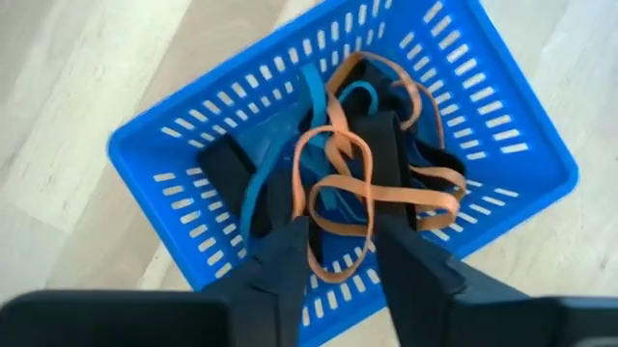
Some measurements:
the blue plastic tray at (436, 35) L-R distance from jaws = Right by 0.046 metres
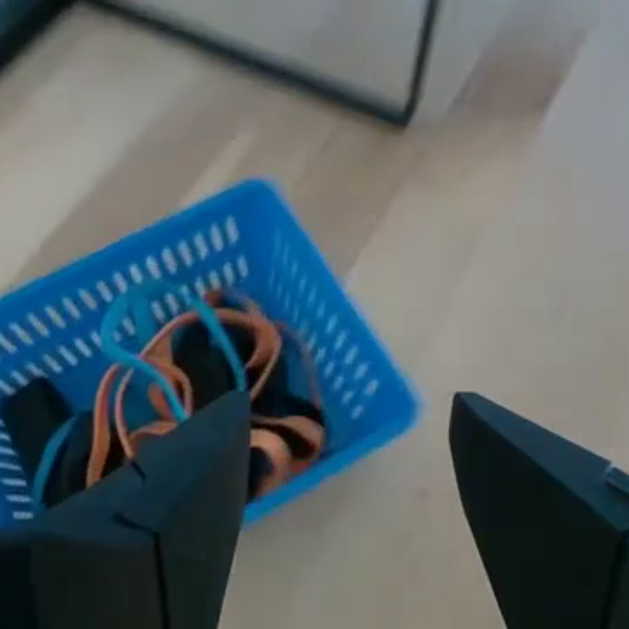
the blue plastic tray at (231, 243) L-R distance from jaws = Left by 0.038 metres
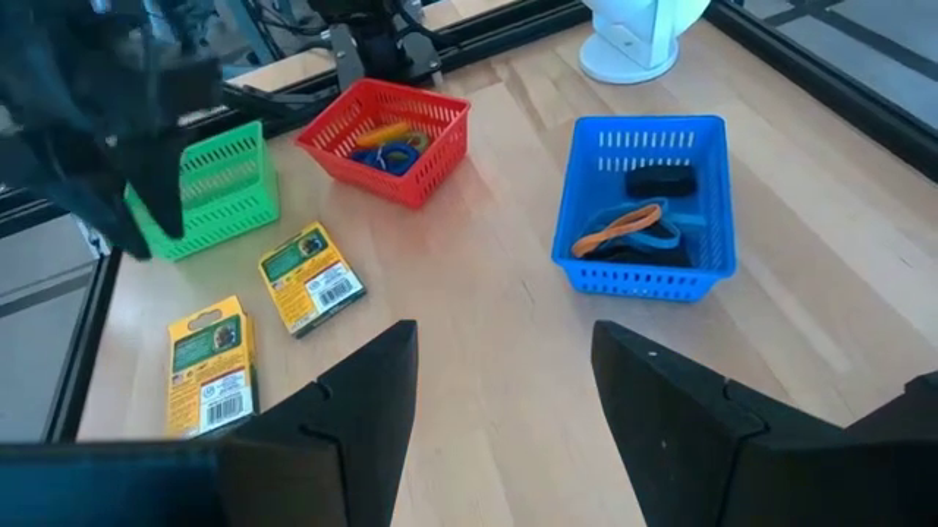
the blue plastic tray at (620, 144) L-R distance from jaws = Right by 0.120 metres
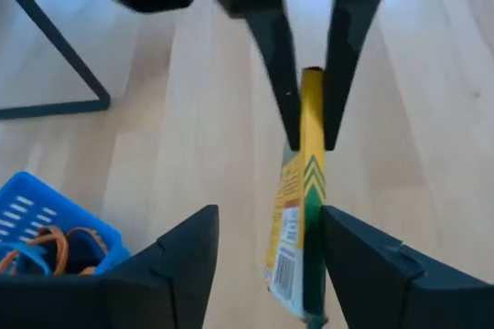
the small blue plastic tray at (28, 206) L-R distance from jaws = Left by 0.186 metres
